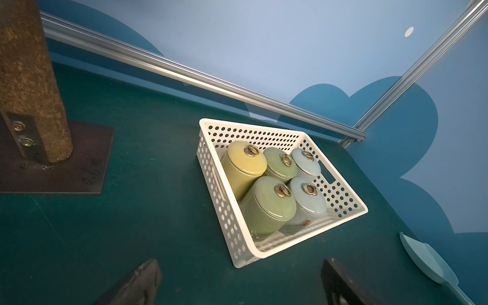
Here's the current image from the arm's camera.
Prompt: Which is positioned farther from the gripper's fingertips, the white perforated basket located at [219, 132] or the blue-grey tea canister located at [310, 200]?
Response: The white perforated basket

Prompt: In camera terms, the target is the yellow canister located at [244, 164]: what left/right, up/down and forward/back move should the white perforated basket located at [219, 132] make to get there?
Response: 52mm to the right, 63mm down and 81mm back

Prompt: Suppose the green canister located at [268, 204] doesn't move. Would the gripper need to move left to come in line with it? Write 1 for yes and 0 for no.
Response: 0

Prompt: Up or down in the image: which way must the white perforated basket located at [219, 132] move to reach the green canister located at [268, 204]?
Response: Down

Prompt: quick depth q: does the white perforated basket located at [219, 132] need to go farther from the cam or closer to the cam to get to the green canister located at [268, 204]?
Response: Closer

